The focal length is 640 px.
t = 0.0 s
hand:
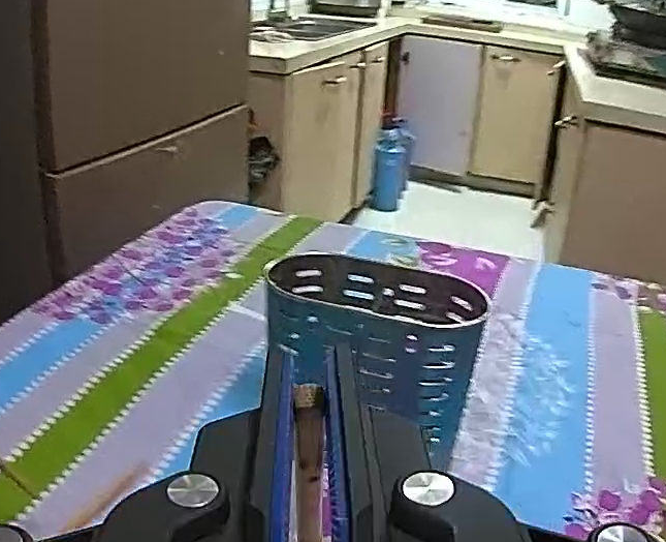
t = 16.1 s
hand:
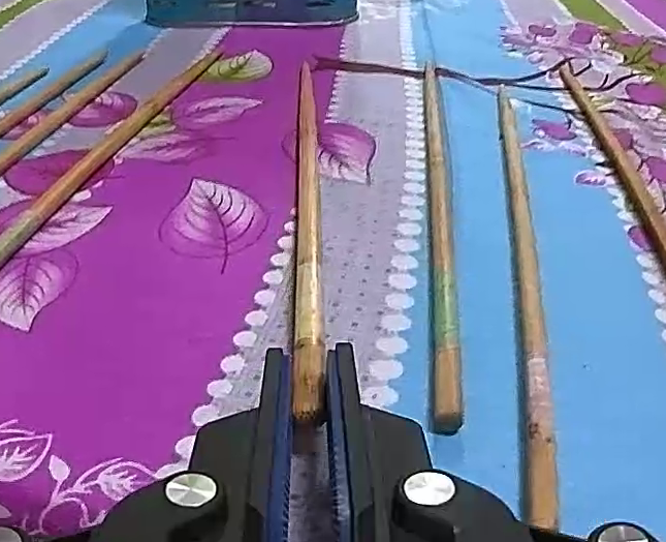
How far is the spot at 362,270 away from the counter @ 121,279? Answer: 2.8 in
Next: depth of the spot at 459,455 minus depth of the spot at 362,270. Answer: -2.1 in
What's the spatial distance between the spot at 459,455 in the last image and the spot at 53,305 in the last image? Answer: 4.5 in
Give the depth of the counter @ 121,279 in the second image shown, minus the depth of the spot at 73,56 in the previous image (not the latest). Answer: -25.5 in
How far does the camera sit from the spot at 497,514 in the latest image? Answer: 2.9 in
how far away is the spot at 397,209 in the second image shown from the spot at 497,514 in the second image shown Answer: 5.8 in
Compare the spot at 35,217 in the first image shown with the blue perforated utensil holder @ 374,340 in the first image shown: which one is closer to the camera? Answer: The blue perforated utensil holder @ 374,340 in the first image shown
